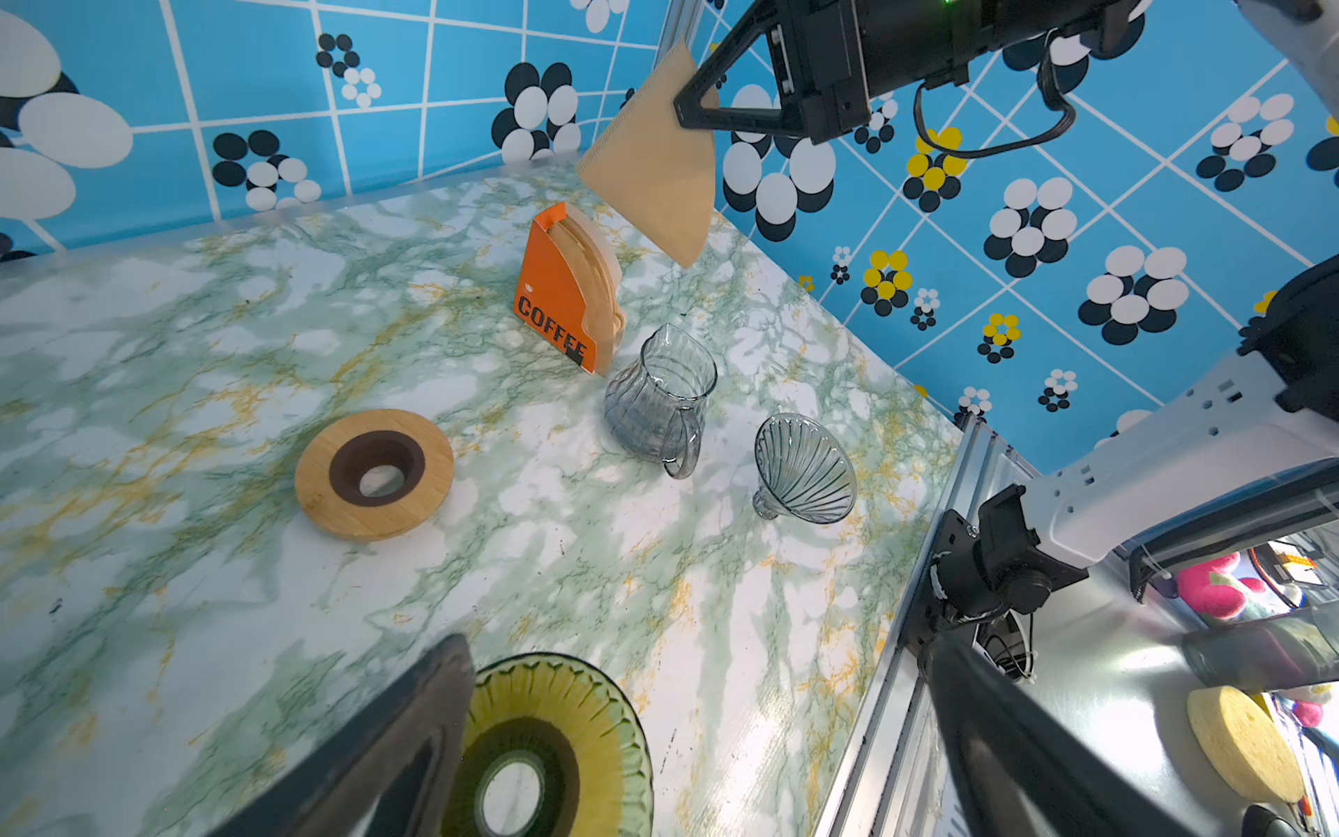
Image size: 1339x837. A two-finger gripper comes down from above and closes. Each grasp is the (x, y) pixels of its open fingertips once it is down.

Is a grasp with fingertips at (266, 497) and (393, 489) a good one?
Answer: Yes

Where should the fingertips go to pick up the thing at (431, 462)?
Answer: [[381, 493], [395, 401]]

